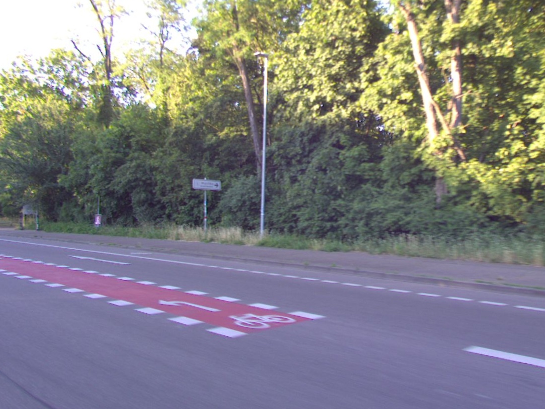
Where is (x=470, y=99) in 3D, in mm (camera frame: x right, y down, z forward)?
(7857, -4053, 18856)

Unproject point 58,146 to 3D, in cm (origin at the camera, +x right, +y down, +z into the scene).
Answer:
(-1781, -475, 4459)

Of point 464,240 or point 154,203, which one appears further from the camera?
point 154,203

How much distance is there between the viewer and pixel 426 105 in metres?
18.2

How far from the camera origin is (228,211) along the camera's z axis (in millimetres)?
26711

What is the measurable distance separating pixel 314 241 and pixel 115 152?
61.7 ft

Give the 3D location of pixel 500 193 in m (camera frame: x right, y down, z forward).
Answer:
(7.38, -0.36, 15.26)

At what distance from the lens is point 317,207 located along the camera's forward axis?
67.5 ft

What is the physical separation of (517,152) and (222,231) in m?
16.8

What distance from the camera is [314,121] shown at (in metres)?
24.0

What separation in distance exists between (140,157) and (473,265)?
76.6ft

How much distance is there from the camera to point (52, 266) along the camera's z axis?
50.0 feet

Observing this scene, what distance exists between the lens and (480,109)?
18670 millimetres

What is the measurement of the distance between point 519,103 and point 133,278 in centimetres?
1593

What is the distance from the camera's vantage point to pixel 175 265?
1632 cm

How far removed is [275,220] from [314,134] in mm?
4451

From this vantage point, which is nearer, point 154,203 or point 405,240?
point 405,240

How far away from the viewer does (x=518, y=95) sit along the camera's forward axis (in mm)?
18611

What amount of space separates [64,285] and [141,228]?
27298 mm

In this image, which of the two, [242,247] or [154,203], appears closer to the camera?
[242,247]

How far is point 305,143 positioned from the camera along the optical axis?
23.5 m

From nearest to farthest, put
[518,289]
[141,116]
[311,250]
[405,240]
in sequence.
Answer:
[518,289]
[405,240]
[311,250]
[141,116]

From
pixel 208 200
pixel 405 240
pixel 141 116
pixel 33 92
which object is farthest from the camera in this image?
pixel 33 92
